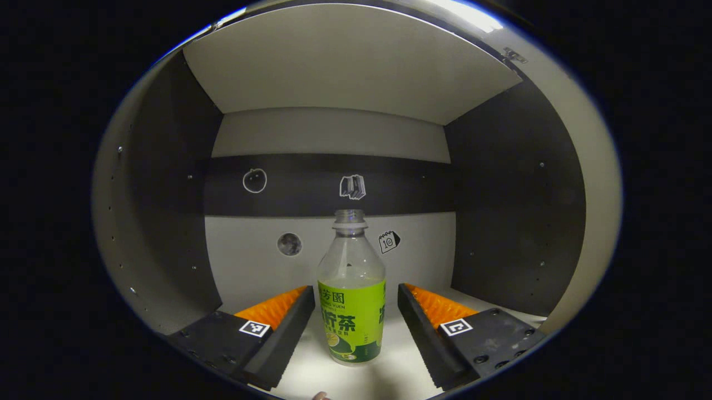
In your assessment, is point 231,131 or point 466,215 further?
point 466,215

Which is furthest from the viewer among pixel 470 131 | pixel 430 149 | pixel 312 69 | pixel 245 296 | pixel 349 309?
pixel 430 149

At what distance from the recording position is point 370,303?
4.93 inches

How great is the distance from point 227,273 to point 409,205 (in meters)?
0.365

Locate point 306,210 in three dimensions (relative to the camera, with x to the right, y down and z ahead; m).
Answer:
(-0.078, 0.016, 0.277)

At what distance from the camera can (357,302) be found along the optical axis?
12.2 centimetres

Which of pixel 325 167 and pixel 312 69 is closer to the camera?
pixel 312 69

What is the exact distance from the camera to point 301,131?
0.287 metres

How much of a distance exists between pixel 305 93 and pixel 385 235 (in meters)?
0.320

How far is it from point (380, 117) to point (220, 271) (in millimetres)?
458

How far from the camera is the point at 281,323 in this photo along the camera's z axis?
8.5 cm

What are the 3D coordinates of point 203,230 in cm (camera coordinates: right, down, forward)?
(-26.8, 5.8, 22.6)

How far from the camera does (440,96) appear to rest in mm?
244

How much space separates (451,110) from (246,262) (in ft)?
1.670

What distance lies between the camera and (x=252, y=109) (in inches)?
10.55

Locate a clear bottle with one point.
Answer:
(351, 300)

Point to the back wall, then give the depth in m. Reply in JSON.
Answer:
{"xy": [334, 133], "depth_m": 0.299}

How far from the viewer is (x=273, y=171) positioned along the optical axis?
270mm

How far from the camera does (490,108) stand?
20.5 cm
